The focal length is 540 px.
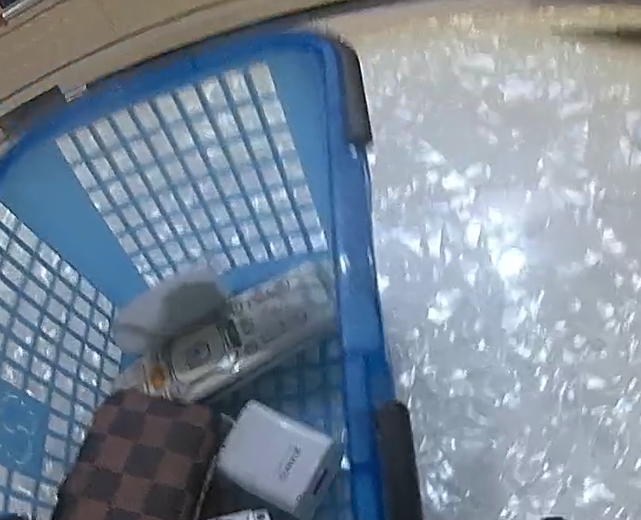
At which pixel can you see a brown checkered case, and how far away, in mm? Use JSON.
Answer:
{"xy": [130, 501], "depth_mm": 192}

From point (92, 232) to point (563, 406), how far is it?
0.25 metres

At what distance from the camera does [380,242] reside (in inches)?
12.64

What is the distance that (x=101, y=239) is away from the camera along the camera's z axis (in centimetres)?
27.8

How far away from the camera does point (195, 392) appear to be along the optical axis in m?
0.24

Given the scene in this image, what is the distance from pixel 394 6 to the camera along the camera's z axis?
1.49 m

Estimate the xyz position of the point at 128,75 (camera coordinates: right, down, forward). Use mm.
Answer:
(-628, -630, 1639)

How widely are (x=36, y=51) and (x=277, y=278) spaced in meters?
1.67

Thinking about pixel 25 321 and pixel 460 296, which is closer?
pixel 25 321

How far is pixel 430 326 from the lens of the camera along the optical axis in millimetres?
277

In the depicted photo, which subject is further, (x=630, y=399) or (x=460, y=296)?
(x=460, y=296)

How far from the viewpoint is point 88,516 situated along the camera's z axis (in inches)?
7.35

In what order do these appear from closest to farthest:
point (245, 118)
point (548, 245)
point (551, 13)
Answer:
1. point (245, 118)
2. point (548, 245)
3. point (551, 13)

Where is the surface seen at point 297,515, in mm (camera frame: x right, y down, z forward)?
(-11, 104, 206)

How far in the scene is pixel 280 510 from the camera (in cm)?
22.0

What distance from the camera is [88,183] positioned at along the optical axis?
263 millimetres

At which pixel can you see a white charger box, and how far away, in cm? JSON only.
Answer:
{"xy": [280, 462], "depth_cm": 21.4}

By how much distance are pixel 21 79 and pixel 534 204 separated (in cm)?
179.0

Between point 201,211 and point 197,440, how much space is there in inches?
5.15

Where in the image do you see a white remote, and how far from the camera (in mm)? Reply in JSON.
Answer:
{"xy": [245, 334], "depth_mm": 260}
